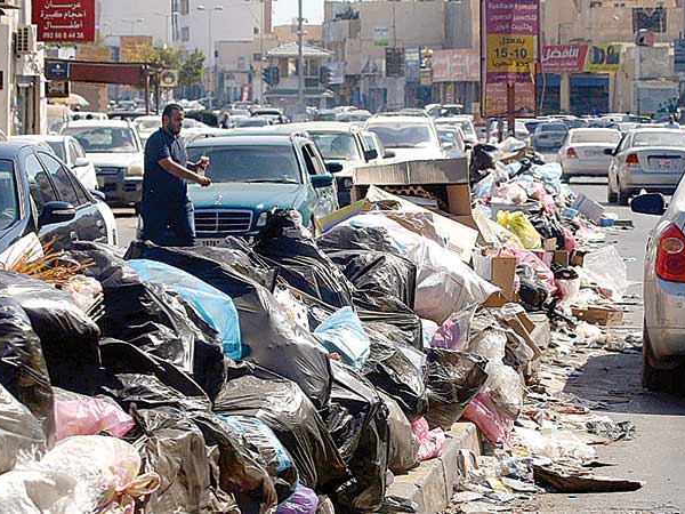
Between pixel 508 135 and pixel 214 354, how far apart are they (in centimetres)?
3204

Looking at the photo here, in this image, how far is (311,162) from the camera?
15.7 metres

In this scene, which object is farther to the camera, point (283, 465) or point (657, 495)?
point (657, 495)

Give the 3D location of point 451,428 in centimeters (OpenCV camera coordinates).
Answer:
(55, 86, 719)

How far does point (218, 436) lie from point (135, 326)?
67 centimetres

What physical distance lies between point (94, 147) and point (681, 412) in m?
21.5

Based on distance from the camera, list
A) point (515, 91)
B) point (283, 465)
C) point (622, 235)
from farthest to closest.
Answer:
point (515, 91) → point (622, 235) → point (283, 465)

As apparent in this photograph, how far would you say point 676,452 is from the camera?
7.38 m

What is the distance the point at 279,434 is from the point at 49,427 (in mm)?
1164

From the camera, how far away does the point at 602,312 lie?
479 inches

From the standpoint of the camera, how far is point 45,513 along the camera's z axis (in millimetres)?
3479

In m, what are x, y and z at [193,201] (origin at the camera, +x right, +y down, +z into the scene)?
(-1.48, -0.55, 14.20)

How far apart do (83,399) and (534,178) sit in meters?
16.8

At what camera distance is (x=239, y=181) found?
15006mm

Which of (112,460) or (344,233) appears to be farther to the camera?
(344,233)

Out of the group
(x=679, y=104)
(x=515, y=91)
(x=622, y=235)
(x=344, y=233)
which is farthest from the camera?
(x=679, y=104)

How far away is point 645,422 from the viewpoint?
26.9 ft

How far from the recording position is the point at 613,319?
40.3ft

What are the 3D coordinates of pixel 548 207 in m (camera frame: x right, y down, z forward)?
(2.50, -0.60, 17.33)

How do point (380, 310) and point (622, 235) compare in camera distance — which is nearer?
point (380, 310)

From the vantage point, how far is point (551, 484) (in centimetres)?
689

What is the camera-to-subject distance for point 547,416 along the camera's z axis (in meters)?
8.40

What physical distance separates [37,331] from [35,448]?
0.71 metres
